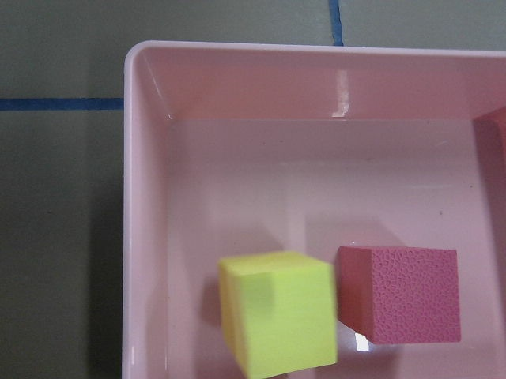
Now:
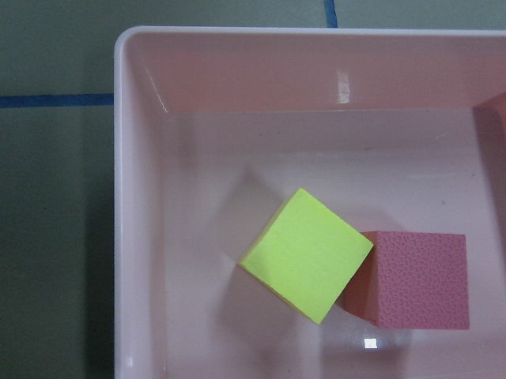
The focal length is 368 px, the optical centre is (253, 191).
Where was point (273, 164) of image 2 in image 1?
[275, 173]
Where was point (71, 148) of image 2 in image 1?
[76, 153]
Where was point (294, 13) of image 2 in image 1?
[300, 20]
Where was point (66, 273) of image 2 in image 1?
[71, 276]
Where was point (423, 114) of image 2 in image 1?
[424, 126]
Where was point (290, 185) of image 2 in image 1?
[291, 194]
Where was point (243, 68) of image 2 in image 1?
[248, 82]
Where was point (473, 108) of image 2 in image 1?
[474, 120]
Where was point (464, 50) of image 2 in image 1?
[468, 70]
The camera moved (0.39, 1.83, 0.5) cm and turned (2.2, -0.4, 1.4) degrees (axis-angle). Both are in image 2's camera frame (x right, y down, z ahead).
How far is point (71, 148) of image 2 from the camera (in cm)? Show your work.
Same point in image 1: (76, 153)
Lens distortion: small
Corrected for the turn = (76, 153) rotated by (-2.2, 0.4, -1.4) degrees = (79, 172)
Shift in y = 172 - 148 = 24 px
Pixels from centre = 172 - 191 = -19 px
Depth = (focal length * move down - pixels from centre * move ahead) / shift = (368 * 1.83 - (-19) * 0.5) / 24 = (673.44 - (-9.5)) / 24 = 682.94 / 24 = 28.5 cm
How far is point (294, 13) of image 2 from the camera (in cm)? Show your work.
Same point in image 1: (300, 20)
Lens distortion: small
Corrected for the turn = (300, 20) rotated by (-2.2, 0.4, -1.4) degrees = (298, 36)
Shift in y = 36 - 13 = 23 px
Pixels from centre = 36 - 191 = -155 px
Depth = (focal length * move down - pixels from centre * move ahead) / shift = (368 * 1.83 - (-155) * 0.5) / 23 = (673.44 - (-77.5)) / 23 = 750.94 / 23 = 32.6 cm
